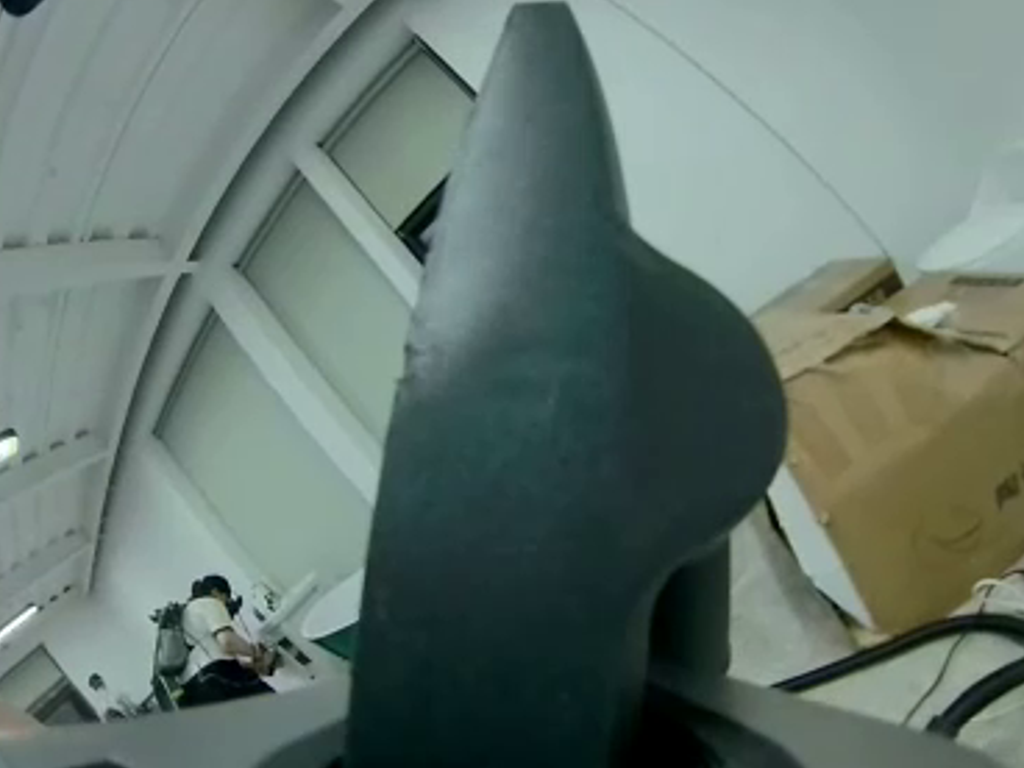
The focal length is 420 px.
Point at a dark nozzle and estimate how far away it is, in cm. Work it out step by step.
Pixel: (532, 474)
Edges: (391, 427), (747, 509)
Apparent span = sqrt((747 - 391)^2 + (509 - 427)^2) = 365 px
Physical span: about 5.5 cm
Depth = focal length * physical span / apparent span = 420 * 5.5 / 365 = 6.3 cm
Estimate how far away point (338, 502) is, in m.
2.468
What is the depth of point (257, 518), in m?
2.719
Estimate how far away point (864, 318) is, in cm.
60.0
